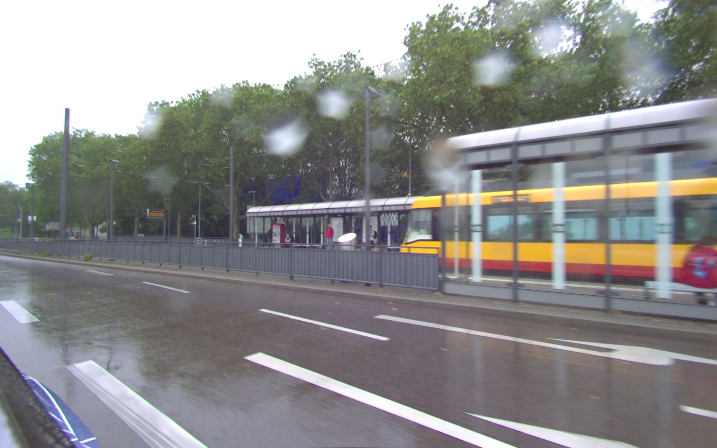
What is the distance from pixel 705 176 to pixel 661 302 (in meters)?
7.31

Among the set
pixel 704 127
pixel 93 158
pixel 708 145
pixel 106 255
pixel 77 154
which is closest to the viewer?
pixel 704 127

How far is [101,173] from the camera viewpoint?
58.9 metres

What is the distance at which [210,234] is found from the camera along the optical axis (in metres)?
67.1

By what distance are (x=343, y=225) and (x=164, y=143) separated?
26.8 metres

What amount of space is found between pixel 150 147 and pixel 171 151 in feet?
32.9

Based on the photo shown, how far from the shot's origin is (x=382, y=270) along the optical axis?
8.24 m

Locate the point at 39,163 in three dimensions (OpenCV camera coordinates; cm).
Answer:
(-5831, -1076, 6939)

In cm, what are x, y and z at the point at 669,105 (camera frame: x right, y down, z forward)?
(484, -175, 570)

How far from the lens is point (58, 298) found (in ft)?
28.0

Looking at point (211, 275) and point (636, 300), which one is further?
point (211, 275)

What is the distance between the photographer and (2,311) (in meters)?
7.10

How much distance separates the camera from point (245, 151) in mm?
38642

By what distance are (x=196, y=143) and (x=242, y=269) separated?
34.1 m

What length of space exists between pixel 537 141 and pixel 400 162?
29.5 m

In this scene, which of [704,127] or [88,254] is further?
[88,254]

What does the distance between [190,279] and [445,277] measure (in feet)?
26.7

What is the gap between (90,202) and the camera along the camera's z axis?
7763cm

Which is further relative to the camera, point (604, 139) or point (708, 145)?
point (708, 145)

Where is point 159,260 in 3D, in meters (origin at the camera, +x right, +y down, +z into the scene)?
(-7.35, 1.37, 14.14)

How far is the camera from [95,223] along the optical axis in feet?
256

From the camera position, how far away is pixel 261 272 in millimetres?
10667

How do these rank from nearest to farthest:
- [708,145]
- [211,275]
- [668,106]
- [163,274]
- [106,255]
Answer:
1. [668,106]
2. [708,145]
3. [211,275]
4. [163,274]
5. [106,255]
